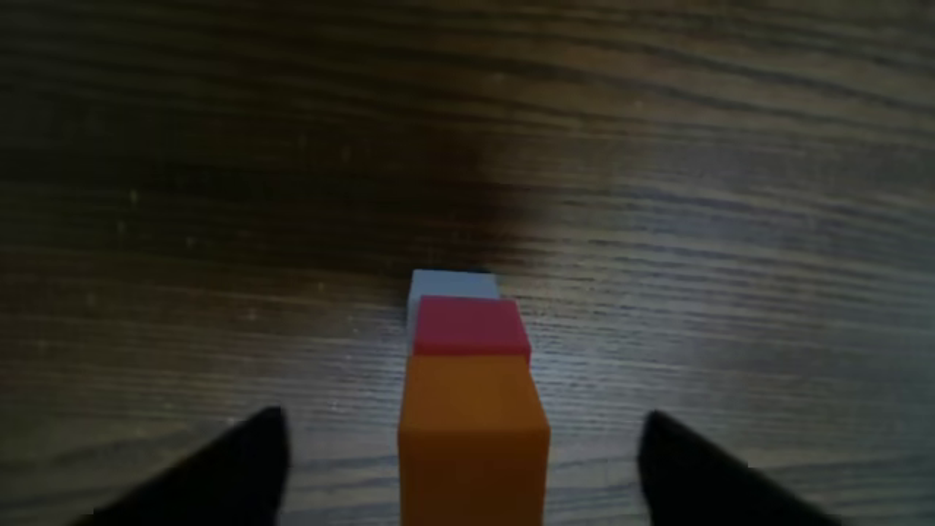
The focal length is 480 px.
Quick one: gripper-relative move to the orange cube, all three components? Answer in a sentence. For the jaws to reach the orange cube, they need to travel 0.3 cm right, 1.4 cm up and 0.8 cm back.
